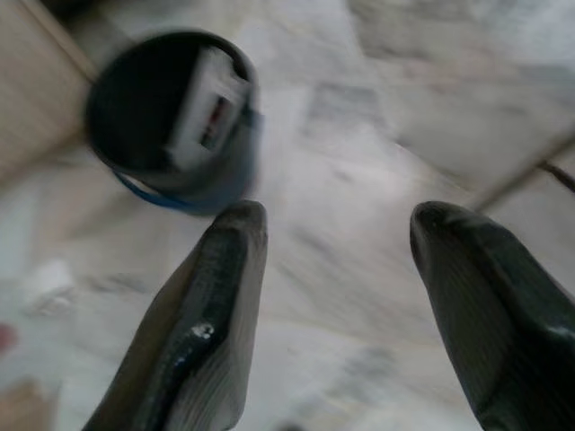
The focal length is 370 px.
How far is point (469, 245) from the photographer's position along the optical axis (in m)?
0.07

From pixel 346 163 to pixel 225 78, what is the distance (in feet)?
1.10

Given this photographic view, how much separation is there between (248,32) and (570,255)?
34.65 inches

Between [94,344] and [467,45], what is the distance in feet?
3.51

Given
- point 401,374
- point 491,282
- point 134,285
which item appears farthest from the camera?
point 134,285

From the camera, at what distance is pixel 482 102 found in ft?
2.69

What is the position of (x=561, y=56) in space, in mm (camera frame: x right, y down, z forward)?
(628, -354, 820)

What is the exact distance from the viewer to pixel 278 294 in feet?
2.41

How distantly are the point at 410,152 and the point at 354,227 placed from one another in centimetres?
21.5

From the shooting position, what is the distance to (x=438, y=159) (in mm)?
802

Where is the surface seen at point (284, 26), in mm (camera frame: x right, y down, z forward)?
(1, -460, 898)

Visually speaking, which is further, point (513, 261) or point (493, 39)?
point (493, 39)

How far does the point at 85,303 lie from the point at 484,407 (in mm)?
890

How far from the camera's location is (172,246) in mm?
809

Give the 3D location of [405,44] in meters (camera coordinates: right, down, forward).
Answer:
(0.287, -0.396, 0.855)

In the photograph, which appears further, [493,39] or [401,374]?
[493,39]

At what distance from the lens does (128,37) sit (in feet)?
3.09

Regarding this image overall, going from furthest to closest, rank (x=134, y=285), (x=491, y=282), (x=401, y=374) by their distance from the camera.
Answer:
(x=134, y=285)
(x=401, y=374)
(x=491, y=282)

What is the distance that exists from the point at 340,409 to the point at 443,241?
69.0 centimetres

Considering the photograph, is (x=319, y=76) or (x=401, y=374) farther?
(x=319, y=76)

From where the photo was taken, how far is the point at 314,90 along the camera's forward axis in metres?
0.85

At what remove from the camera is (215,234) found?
0.231 ft

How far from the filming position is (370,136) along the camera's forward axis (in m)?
0.82
